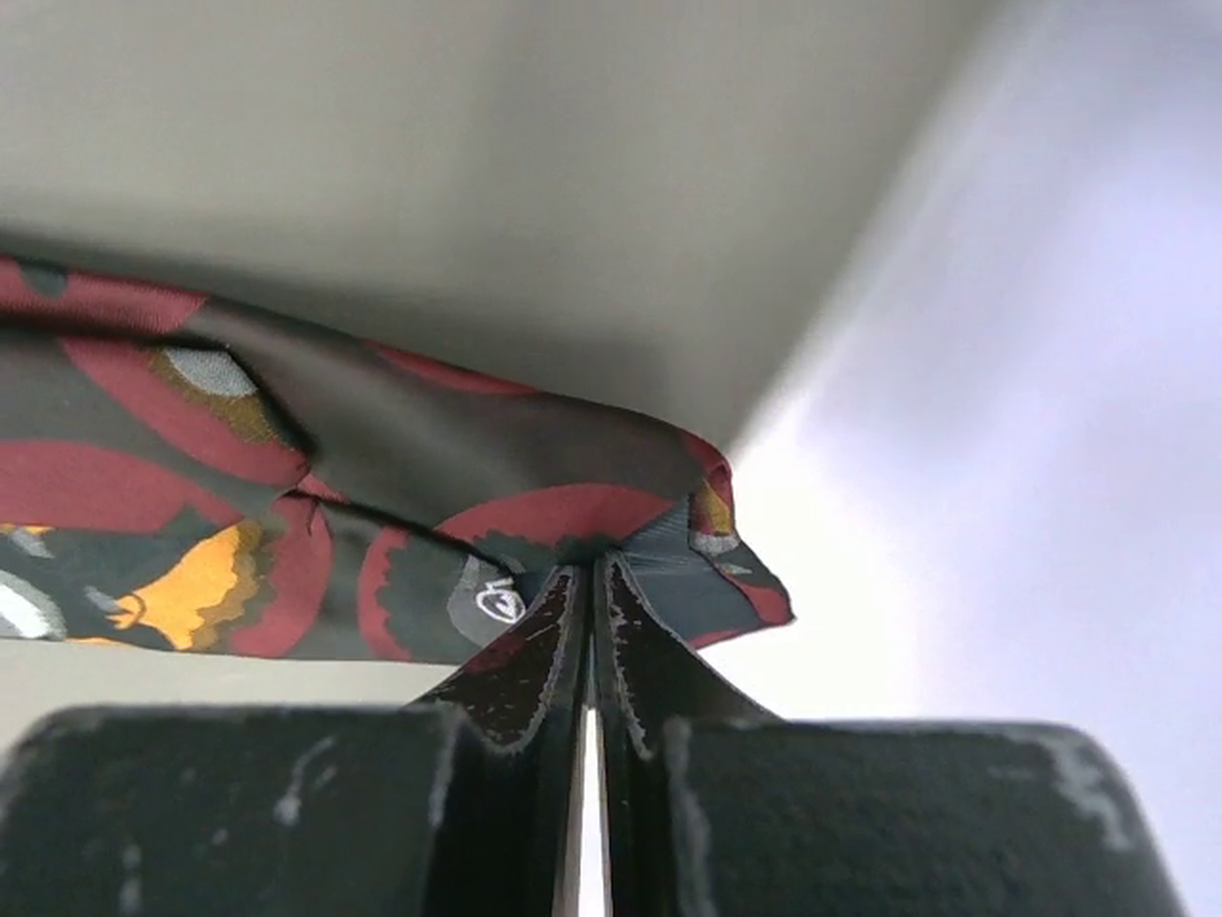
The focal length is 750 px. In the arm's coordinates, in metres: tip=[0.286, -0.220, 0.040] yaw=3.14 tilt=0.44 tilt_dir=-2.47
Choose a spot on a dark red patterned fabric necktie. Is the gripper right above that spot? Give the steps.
Dark red patterned fabric necktie: at (235, 478)
Spot straight below the gripper: (553, 492)
Offset right in the image ≈ -0.060 m
Offset up in the image ≈ 0.025 m
Image right, in the arm's axes = (cos(yaw), sin(yaw)) = (cos(3.14), sin(3.14)) = (-1.000, 0.002)
Image up, in the arm's axes = (-sin(yaw), cos(yaw)) = (-0.002, -1.000)
Move = offset right × image right + offset up × image up = -0.060 × (-1.000, 0.002) + 0.025 × (-0.002, -1.000) = (0.060, -0.025) m
New position = tip + move = (0.286, -0.220) + (0.060, -0.025) = (0.346, -0.245) m
Distance to move = √(0.060² + (-0.025)²) = 0.065 m
Lined up (within 0.02 m)? 0.065 ≥ 0.02, so no
